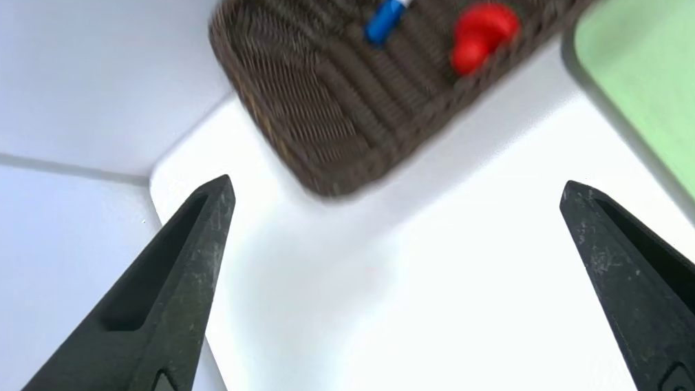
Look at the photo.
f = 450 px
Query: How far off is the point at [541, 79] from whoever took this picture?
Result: approx. 34.4 cm
